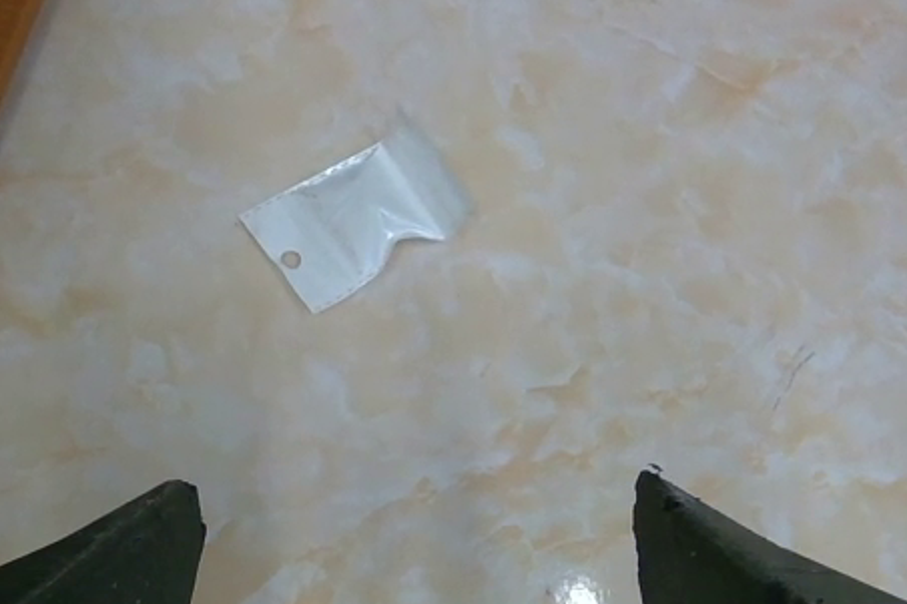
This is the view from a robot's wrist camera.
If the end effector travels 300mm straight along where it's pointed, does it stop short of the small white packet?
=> No.
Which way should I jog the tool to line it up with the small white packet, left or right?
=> left
